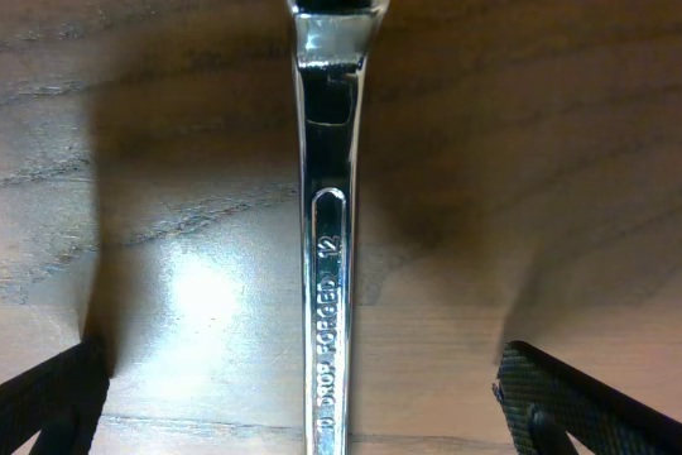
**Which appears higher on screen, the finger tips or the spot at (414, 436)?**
the finger tips

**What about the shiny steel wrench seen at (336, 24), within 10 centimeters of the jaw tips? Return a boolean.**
true

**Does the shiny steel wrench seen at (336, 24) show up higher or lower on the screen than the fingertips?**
higher

